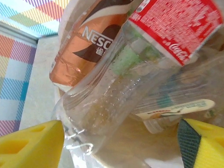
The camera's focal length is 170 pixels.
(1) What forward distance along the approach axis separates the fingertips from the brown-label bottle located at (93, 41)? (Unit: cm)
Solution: Roughly 10.1 cm.
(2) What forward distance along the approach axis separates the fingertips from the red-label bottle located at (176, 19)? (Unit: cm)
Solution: Roughly 5.4 cm.
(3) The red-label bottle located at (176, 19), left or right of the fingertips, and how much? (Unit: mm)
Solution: 40 mm to the right.
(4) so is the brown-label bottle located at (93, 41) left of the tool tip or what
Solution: Yes.
